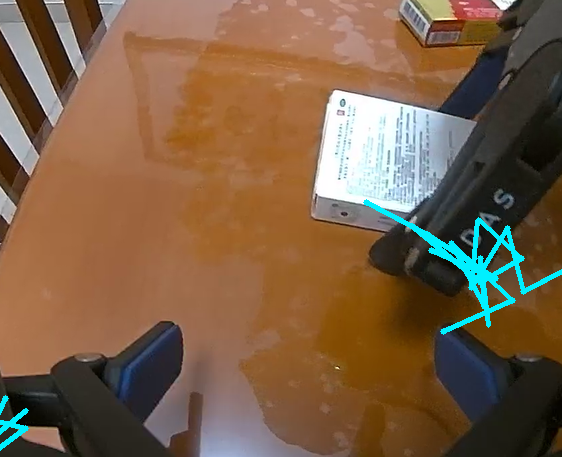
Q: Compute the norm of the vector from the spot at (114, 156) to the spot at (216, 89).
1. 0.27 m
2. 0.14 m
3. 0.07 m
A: 3. 0.07 m
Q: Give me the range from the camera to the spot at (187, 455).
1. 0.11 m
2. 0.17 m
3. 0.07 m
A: 2. 0.17 m
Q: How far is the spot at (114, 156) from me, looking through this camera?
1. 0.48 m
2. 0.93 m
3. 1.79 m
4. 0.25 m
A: 4. 0.25 m
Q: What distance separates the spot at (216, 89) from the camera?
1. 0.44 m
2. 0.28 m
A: 2. 0.28 m
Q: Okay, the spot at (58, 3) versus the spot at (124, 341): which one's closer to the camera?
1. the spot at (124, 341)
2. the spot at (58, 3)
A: 1. the spot at (124, 341)
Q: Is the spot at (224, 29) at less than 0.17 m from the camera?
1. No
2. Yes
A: 1. No
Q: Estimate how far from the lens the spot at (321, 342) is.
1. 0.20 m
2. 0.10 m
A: 1. 0.20 m
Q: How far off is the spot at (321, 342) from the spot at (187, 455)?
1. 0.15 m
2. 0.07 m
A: 2. 0.07 m
